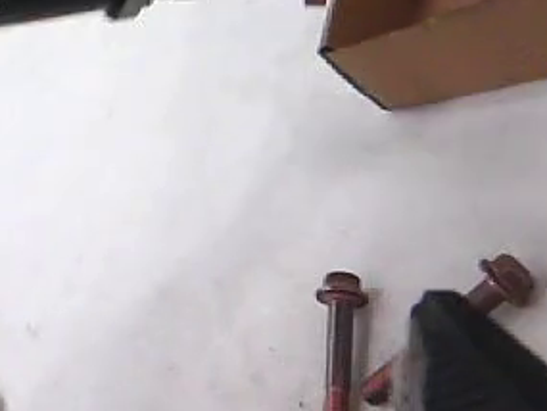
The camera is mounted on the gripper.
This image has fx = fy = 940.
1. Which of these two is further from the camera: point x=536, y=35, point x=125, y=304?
point x=125, y=304
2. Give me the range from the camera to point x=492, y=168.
36.9cm
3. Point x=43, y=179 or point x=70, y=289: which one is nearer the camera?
point x=70, y=289
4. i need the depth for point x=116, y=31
63.3cm
